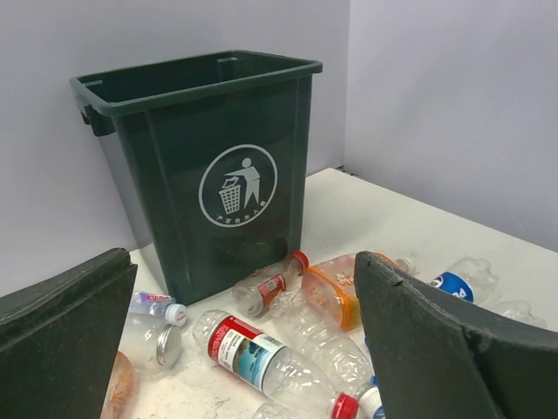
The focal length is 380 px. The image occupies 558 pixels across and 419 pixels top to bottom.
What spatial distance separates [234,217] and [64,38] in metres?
0.383

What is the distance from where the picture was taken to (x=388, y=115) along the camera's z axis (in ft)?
3.051

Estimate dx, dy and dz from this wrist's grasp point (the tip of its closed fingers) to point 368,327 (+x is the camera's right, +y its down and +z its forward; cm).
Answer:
(4.6, 2.2, -1.7)

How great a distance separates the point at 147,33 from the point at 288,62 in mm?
253

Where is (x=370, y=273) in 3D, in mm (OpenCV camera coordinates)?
(31, 21, 128)

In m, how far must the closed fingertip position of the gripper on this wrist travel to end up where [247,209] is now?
0.429

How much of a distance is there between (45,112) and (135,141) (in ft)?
0.844

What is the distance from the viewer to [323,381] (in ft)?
1.445

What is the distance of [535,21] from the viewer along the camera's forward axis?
0.649 metres

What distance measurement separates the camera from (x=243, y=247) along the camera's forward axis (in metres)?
0.612

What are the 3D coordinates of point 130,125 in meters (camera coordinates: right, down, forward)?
(-0.171, -0.097, 0.423)

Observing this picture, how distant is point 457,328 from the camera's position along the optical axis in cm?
7.6

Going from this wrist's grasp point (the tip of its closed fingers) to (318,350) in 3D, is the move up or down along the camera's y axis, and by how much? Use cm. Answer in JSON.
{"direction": "down", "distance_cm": 15.9}

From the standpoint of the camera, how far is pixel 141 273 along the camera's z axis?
0.687 m

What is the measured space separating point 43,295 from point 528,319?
0.565 meters

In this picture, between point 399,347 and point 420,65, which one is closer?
point 399,347

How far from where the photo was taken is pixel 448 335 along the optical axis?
7.7cm

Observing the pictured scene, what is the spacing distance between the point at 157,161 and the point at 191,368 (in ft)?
0.926

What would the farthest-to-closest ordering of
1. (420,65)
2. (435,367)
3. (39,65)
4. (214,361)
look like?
(420,65) > (39,65) > (214,361) > (435,367)

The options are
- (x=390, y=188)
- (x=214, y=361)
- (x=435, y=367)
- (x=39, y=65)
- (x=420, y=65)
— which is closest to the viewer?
(x=435, y=367)

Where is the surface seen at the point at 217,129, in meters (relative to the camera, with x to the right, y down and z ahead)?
(-0.080, -0.103, 0.483)

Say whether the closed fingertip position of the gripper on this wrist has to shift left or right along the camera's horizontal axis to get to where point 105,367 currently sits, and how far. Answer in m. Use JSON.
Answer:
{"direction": "left", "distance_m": 0.042}

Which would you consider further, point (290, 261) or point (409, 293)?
point (290, 261)

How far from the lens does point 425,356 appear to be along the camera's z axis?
0.287 ft

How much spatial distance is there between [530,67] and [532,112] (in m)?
0.076

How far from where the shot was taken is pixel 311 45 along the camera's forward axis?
0.872 m

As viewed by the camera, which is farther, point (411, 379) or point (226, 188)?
point (226, 188)
